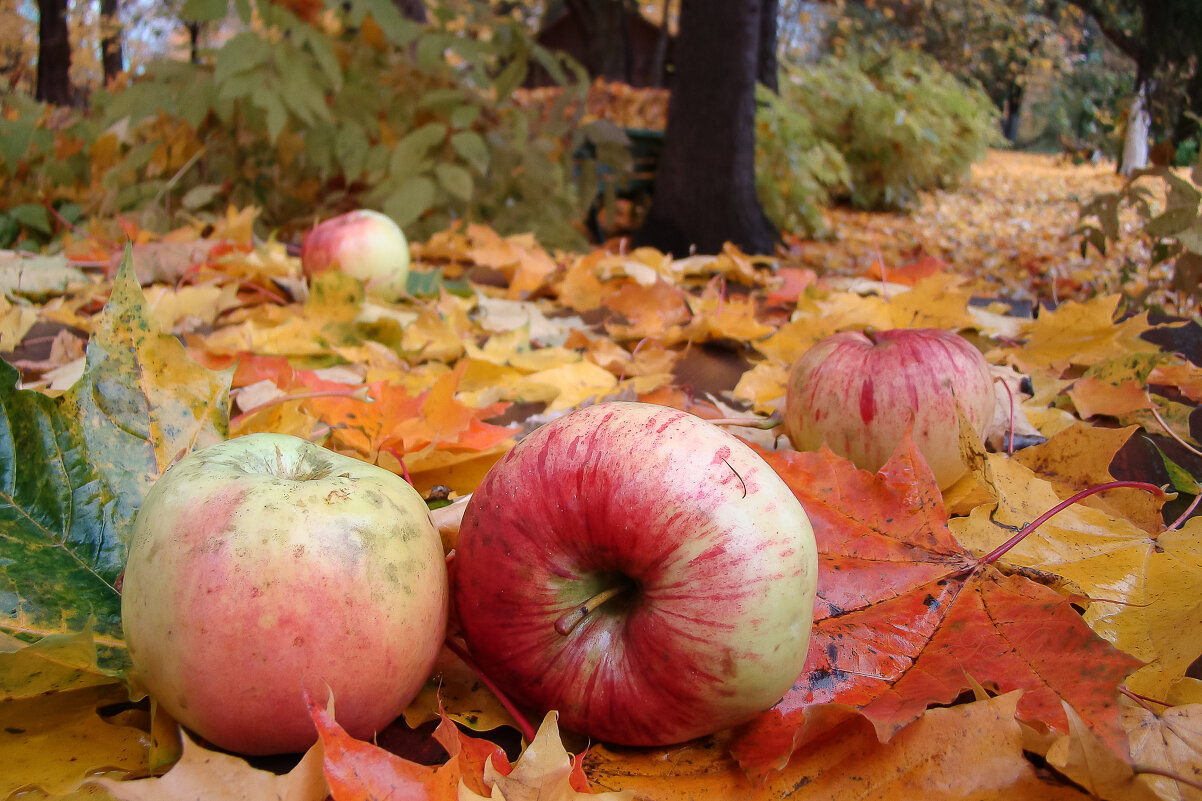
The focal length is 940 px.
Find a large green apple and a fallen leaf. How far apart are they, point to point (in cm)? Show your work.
Large green apple: at (283, 593), depth ≈ 19.0 cm
Fallen leaf: at (851, 765), depth ≈ 19.6 cm
Difference in the image plane ≈ 12.2 cm
Depth difference = 19.6 − 19.0 = 0.6 cm
Total distance = √(difference in the image plane² + depth difference²) = √(12.2² + 0.6²) = 12.2 cm
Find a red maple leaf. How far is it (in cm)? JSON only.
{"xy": [920, 618], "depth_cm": 23.2}
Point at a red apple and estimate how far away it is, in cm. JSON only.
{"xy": [638, 576], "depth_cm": 20.6}
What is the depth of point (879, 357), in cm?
30.3
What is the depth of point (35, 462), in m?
0.22
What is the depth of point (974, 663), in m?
0.22
